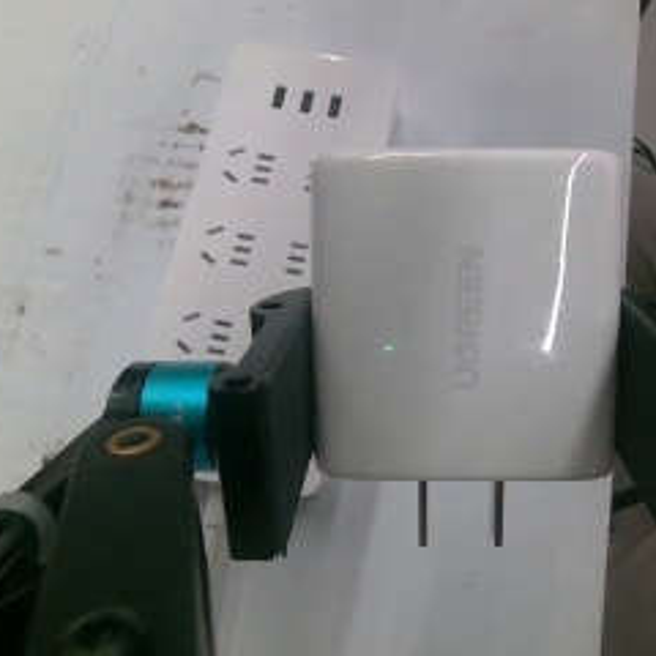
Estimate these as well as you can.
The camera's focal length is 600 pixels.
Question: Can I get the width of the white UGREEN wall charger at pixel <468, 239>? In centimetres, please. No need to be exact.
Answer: about 5 centimetres

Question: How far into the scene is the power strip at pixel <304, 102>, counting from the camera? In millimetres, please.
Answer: about 292 millimetres

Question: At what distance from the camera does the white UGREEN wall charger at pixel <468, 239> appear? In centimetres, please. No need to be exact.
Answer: about 9 centimetres

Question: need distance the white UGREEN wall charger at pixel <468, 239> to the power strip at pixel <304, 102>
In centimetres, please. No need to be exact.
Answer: about 23 centimetres

